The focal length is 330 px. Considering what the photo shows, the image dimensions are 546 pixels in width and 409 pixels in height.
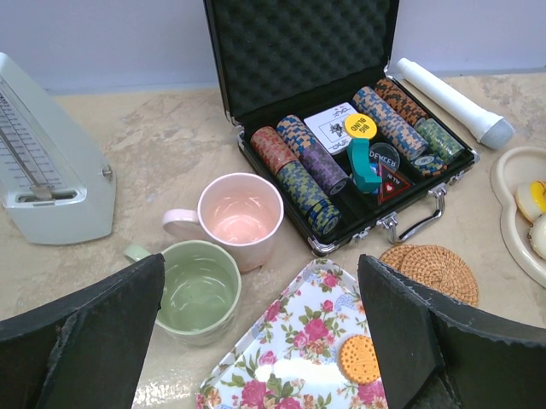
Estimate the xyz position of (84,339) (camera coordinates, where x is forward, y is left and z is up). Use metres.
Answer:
(0.086, 0.051, -0.035)

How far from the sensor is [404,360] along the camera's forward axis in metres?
0.095

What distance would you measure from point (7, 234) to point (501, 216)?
2.136 feet

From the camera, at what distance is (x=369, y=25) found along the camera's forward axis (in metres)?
0.501

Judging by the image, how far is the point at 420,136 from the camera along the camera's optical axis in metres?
0.479

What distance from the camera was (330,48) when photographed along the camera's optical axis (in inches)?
19.17

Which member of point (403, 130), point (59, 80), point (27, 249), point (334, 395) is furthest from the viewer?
point (59, 80)

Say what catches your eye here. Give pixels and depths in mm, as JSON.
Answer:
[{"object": "white metronome", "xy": [51, 162], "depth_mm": 319}, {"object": "pink cup", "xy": [239, 217], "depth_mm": 420}, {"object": "green cup", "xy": [198, 288], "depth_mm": 372}]

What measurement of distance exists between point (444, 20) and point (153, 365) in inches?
26.95

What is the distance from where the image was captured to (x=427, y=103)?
582 millimetres

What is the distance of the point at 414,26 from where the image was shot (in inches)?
22.47

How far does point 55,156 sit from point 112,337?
0.936 ft

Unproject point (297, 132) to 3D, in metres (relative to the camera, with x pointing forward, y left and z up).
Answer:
(0.458, -0.026, 0.102)

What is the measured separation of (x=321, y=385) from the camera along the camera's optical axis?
342 mm

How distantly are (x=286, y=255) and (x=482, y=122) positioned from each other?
1.271 feet

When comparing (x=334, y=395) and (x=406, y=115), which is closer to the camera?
(x=334, y=395)

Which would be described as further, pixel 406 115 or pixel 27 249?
pixel 406 115

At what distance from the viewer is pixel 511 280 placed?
42.8 cm
